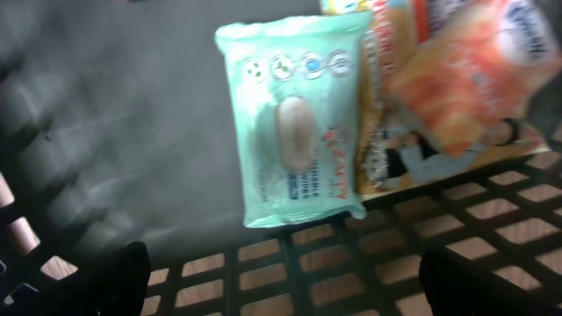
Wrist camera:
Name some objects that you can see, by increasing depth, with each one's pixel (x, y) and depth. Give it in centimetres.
1. orange snack packet: [484, 68]; 13.8 cm
2. green wipes packet: [293, 82]; 15.4 cm
3. black plastic basket: [327, 267]; 15.6 cm
4. yellow plastic package: [392, 154]; 17.6 cm

